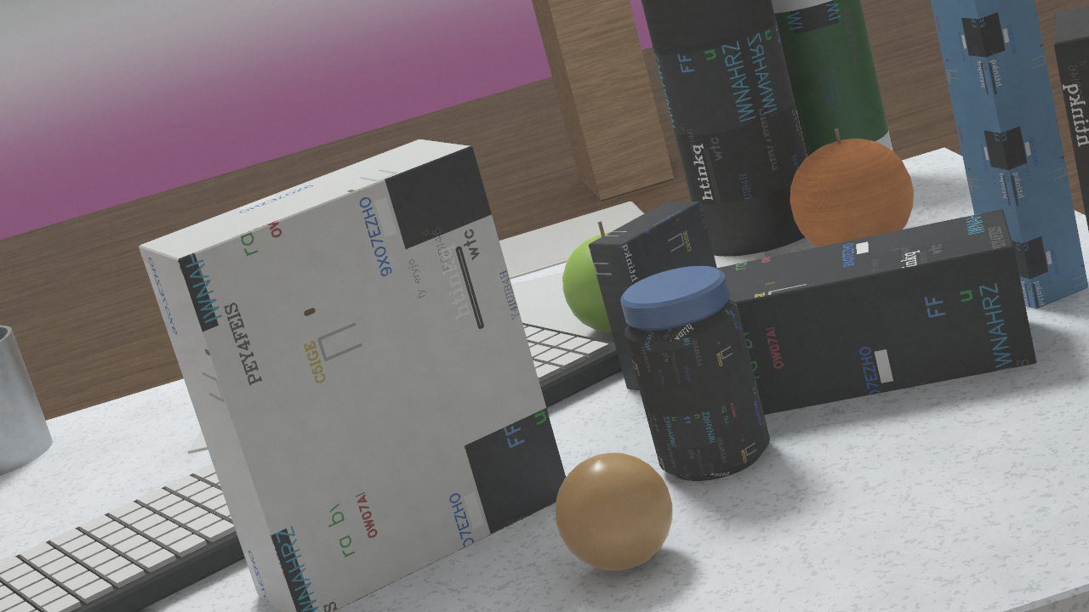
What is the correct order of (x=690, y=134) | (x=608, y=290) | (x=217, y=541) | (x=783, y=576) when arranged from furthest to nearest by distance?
(x=690, y=134) → (x=608, y=290) → (x=217, y=541) → (x=783, y=576)

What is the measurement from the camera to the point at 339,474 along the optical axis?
95.1 cm

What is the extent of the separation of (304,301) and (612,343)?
1.011 ft

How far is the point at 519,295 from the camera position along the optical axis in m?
1.394

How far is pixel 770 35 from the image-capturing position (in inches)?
51.59

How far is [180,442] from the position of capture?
128.4cm

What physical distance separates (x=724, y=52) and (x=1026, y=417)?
422 mm

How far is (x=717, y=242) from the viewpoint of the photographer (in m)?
1.351

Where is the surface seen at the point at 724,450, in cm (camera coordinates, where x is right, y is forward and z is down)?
(9.3, 98.1, 7.5)

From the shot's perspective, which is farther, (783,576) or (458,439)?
(458,439)

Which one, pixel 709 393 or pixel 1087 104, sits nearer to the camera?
pixel 1087 104

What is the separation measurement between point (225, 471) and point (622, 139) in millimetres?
3284

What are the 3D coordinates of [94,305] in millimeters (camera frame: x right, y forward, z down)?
(-1084, 4567, -1)

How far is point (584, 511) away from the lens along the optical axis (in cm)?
89.2

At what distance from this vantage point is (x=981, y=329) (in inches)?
40.25

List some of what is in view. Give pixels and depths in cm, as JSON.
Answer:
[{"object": "ball", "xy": [613, 512], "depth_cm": 88.8}, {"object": "box", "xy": [883, 312], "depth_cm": 102.7}]

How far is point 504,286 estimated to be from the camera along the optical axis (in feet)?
3.227

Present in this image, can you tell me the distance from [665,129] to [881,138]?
335.7 cm
